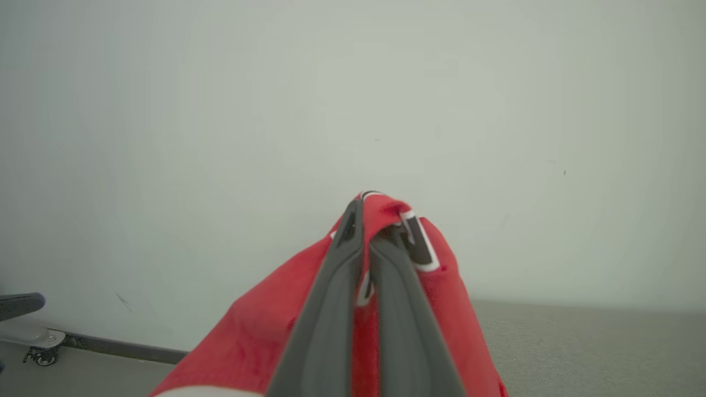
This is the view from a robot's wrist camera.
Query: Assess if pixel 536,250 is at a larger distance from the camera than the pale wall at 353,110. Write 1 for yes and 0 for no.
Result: 1
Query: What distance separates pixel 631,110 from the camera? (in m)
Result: 0.423 m
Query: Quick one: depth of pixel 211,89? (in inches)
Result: 17.4 in
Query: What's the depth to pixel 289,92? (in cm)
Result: 43.9 cm
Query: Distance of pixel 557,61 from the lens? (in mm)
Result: 407 mm
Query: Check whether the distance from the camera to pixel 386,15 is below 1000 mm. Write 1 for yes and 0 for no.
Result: 1
